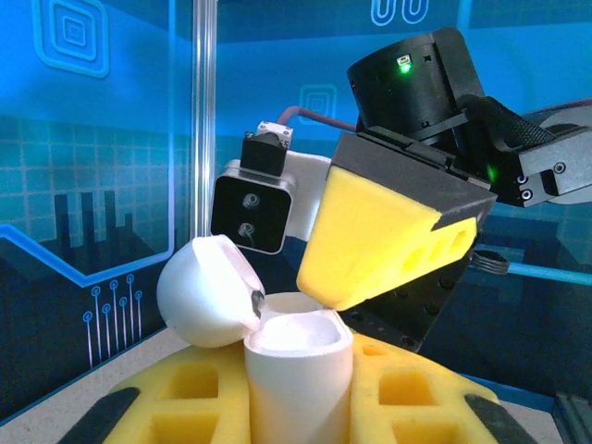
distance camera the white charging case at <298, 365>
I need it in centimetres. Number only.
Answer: 6.0
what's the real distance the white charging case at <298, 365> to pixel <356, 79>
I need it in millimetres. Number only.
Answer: 200
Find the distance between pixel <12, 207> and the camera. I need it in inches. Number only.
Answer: 18.9
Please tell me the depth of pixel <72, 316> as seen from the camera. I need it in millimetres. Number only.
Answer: 578
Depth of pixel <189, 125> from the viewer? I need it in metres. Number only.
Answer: 0.774
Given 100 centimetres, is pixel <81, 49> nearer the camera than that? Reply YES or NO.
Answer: YES.
